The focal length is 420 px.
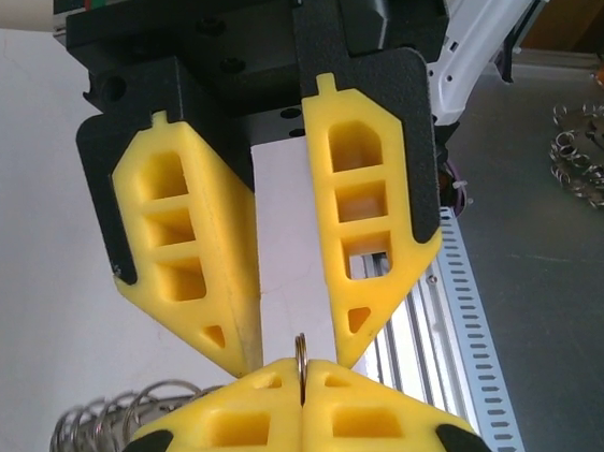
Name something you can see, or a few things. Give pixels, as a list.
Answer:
- ring [302,339]

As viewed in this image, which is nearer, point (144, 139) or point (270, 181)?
point (144, 139)

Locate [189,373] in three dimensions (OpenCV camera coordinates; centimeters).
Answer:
(-10.6, 13.9, 39.8)

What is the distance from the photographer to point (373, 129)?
0.292ft

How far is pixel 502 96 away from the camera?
689 mm

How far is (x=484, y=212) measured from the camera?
552mm

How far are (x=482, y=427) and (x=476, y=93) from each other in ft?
1.658

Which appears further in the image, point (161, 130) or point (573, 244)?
point (573, 244)

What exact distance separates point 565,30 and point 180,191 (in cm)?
113.4

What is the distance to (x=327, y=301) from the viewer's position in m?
0.455

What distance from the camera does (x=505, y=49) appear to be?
0.701 metres

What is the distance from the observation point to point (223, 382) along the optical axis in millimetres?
398

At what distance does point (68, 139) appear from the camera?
0.531 meters

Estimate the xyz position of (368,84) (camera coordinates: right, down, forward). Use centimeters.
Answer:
(1.4, -3.0, 8.8)

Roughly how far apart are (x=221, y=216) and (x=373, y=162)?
0.129 ft

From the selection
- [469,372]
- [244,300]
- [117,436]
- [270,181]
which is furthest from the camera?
[270,181]

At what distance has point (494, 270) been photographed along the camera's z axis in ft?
1.660

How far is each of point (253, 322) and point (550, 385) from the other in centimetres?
44.5
